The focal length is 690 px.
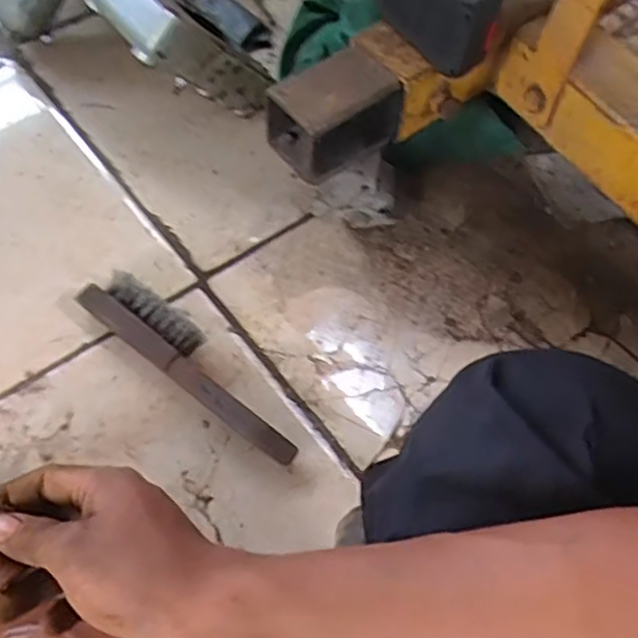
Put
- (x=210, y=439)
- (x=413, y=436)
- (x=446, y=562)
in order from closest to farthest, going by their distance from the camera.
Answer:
1. (x=446, y=562)
2. (x=413, y=436)
3. (x=210, y=439)

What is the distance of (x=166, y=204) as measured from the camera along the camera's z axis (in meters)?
0.69

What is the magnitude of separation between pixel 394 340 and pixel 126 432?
9.75 inches

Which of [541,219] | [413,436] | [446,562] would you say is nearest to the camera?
[446,562]

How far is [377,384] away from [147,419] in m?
0.20

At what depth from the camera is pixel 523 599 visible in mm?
273

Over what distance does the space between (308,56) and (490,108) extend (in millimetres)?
211

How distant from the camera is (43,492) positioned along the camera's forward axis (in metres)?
0.36

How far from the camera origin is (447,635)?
27.6 centimetres

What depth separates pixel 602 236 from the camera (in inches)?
27.47

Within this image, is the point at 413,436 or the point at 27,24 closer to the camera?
the point at 413,436

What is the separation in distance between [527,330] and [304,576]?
408 millimetres

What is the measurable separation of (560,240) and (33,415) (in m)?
0.52

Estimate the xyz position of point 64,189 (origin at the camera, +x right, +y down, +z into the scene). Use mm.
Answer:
(-255, -130, 696)

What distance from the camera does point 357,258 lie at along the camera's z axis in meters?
0.67

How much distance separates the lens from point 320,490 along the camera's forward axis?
1.831ft

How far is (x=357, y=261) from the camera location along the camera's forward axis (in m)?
0.67

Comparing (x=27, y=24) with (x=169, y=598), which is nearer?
(x=169, y=598)

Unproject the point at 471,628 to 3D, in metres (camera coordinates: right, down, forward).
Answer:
(0.061, 0.124, 0.274)

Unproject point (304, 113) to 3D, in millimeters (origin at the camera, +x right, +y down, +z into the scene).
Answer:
(-11, -161, 541)

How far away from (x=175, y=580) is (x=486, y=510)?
14.8 centimetres

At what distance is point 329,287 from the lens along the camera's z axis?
0.65m

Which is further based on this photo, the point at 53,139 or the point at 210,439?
the point at 53,139
